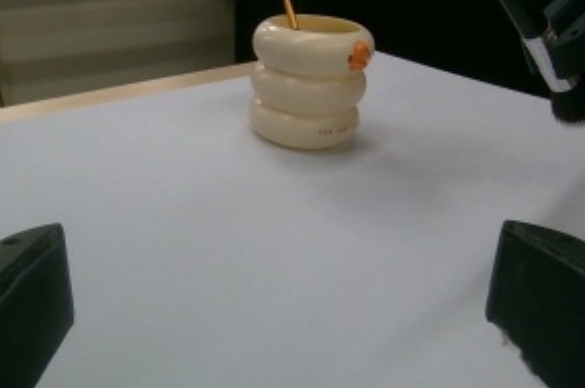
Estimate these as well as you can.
What's the holder's width? I need it in millimetres. Reply in plain English.
To fit around the holder, the fingers should spread 95 mm.
I'm trying to figure out if the holder or the tuft is closer to the camera. Which? Reply in plain English.
Looking at the holder and the tuft, what sits nearer the lens is the tuft.
